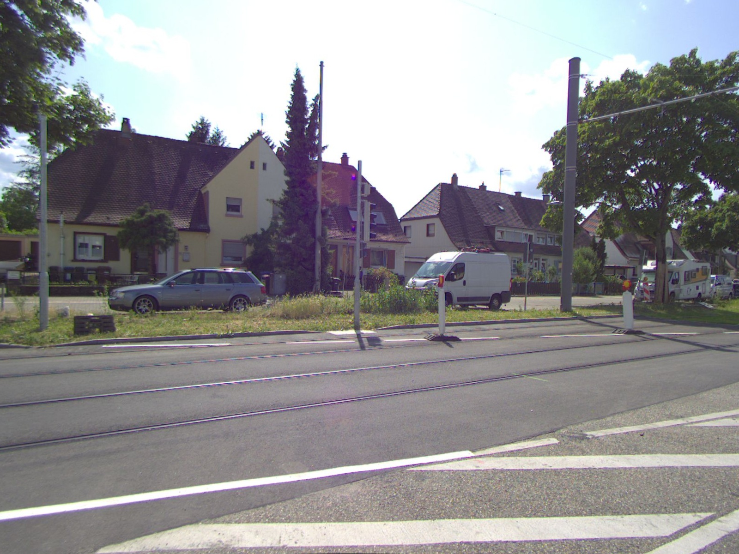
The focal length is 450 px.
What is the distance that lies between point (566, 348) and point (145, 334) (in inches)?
347

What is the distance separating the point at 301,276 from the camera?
2401 centimetres

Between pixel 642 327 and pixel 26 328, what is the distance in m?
15.8

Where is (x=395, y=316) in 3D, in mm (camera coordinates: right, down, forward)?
(727, 1098, 13148)

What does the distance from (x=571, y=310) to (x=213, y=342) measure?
14038mm

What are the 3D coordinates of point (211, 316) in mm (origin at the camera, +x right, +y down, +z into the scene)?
(-4089, 992, 11596)

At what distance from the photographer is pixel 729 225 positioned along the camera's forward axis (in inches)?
1559

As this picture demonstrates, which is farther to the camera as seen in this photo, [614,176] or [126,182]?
[126,182]

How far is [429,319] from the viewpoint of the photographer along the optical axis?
1358 cm

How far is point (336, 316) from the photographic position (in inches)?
495

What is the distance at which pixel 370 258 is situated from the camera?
3407 centimetres

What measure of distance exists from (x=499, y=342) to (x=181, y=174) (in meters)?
24.9

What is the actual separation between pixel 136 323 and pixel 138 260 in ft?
57.7

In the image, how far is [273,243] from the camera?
2459cm

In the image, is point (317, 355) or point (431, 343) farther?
point (431, 343)

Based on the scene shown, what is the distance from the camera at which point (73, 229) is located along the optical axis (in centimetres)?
2377

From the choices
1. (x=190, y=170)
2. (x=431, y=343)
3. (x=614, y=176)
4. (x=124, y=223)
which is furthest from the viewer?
(x=190, y=170)

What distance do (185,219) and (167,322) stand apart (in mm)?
17896

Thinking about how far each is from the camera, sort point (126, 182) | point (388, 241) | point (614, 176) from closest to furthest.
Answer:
1. point (614, 176)
2. point (126, 182)
3. point (388, 241)

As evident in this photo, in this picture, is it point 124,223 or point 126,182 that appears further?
point 126,182

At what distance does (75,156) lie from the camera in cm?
2566

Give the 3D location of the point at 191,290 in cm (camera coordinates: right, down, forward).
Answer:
(-542, 40, 1364)

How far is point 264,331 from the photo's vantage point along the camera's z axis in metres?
10.4
